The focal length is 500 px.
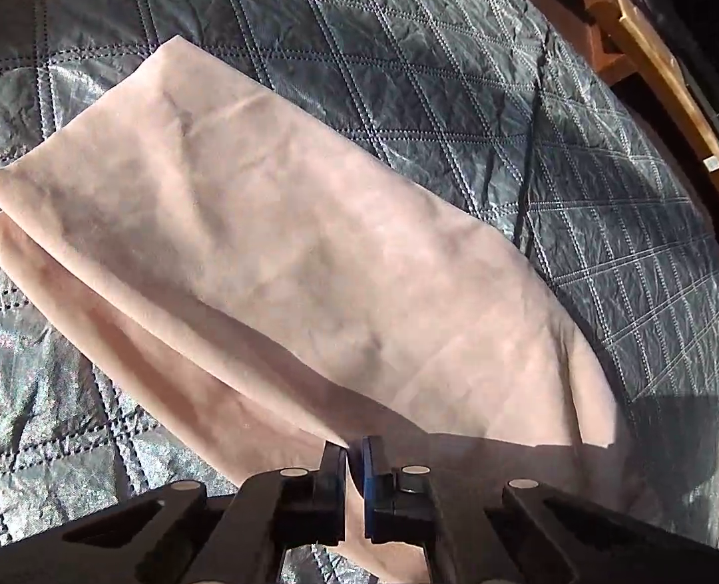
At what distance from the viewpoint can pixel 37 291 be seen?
13.2 centimetres

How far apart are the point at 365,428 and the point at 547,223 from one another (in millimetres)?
208

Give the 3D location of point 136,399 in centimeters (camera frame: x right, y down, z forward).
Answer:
(-7.0, 3.3, 14.1)

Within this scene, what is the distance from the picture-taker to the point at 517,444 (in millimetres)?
197

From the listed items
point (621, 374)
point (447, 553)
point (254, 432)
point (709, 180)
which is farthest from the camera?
point (709, 180)

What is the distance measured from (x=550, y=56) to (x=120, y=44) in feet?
1.246

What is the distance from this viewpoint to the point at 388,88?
25.7 cm

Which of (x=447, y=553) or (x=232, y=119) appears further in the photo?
(x=232, y=119)

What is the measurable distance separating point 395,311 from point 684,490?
1.133ft

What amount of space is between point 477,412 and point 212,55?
19.4 centimetres

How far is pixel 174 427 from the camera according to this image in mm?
144

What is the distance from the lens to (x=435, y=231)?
0.206 metres

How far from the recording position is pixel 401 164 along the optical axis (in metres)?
0.243

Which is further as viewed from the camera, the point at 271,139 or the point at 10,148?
the point at 271,139

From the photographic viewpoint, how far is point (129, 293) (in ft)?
0.466

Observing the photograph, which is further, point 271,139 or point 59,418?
point 271,139

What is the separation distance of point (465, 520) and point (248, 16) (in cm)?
24.1

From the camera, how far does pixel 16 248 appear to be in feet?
0.426

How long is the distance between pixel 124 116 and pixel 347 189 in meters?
0.092

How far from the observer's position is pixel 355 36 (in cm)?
25.8

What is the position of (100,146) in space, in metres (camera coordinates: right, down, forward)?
(-0.092, -0.054, 0.155)

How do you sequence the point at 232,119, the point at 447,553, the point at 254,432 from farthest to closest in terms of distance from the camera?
the point at 232,119
the point at 254,432
the point at 447,553

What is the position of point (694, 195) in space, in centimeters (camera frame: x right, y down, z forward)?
(84.6, -26.4, 103.3)
